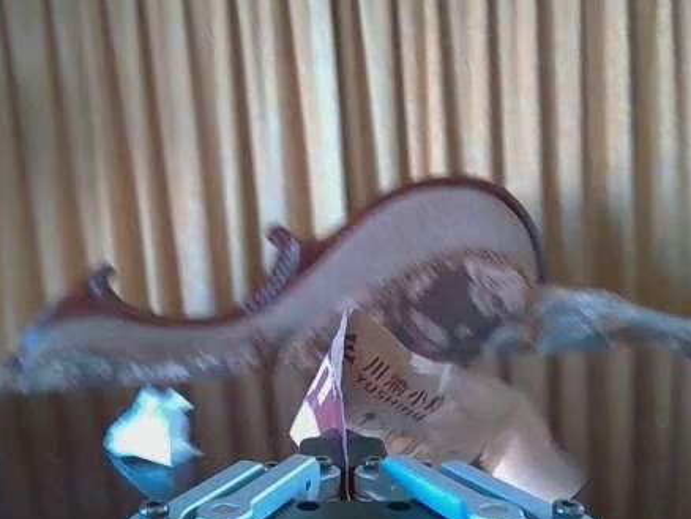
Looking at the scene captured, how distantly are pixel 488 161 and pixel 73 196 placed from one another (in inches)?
65.02

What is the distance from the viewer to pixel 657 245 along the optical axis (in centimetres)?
255.6

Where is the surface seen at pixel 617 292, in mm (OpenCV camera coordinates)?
(1079, 135, 2514)

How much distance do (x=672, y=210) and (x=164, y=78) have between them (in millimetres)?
2066

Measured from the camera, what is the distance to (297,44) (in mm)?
2406

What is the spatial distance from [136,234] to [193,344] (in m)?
0.81

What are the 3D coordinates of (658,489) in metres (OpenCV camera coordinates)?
(0.203, 0.150, 0.400)

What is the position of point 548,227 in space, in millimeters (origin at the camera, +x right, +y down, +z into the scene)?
(804, -122, 2524)

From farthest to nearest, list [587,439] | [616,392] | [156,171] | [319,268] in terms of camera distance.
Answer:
[156,171] → [319,268] → [616,392] → [587,439]

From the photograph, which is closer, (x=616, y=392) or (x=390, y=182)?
(x=616, y=392)

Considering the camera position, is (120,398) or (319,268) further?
(319,268)

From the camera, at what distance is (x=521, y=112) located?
249.5 centimetres

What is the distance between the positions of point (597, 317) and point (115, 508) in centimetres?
124.8

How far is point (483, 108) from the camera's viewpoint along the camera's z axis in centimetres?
249.7

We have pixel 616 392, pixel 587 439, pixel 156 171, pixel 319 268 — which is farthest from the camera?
pixel 156 171

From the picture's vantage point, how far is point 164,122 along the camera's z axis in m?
2.40

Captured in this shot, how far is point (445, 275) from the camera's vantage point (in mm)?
1666

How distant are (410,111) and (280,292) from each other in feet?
3.26

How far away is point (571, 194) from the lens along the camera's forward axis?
8.292 feet

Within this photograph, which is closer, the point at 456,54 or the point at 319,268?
the point at 319,268

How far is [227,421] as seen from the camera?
0.56 meters

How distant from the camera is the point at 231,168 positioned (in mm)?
2421

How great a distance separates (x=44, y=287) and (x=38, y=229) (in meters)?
0.24
